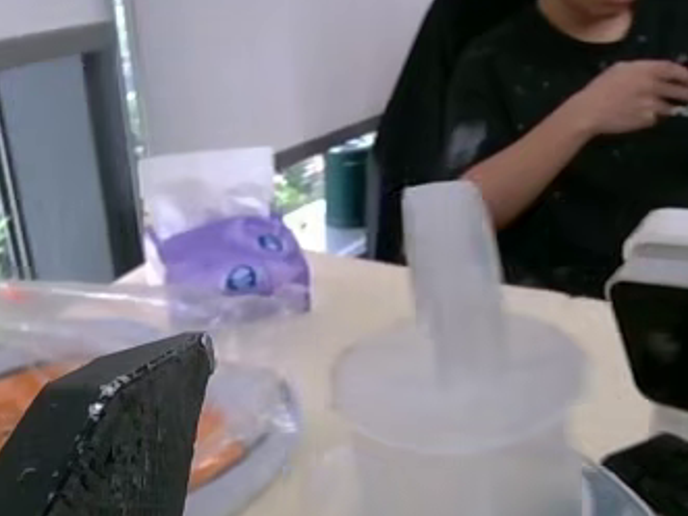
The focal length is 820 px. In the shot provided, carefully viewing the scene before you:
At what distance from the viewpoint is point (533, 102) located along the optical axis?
3.402 ft

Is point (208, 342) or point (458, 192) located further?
point (458, 192)

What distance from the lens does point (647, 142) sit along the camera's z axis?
3.372ft

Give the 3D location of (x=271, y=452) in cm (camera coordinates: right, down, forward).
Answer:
(-3.8, 10.4, 43.7)

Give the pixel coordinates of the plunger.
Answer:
[454, 277]

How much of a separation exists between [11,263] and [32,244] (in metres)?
0.033

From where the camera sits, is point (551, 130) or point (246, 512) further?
point (551, 130)

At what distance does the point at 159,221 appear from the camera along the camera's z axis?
0.597 metres

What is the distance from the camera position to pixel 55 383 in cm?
8.3

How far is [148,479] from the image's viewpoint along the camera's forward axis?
0.273 feet

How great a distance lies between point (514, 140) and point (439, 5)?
0.858 ft

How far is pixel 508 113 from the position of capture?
40.99 inches

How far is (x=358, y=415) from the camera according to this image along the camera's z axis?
0.142 m

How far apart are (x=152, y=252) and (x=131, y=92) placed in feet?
1.251

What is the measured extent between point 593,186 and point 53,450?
3.358 ft

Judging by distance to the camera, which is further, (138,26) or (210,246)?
(138,26)

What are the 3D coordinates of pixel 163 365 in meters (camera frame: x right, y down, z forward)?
(-0.019, 0.012, 0.090)

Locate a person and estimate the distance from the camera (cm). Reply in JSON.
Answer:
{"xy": [624, 69], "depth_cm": 90.3}

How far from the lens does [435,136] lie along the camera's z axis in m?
1.142
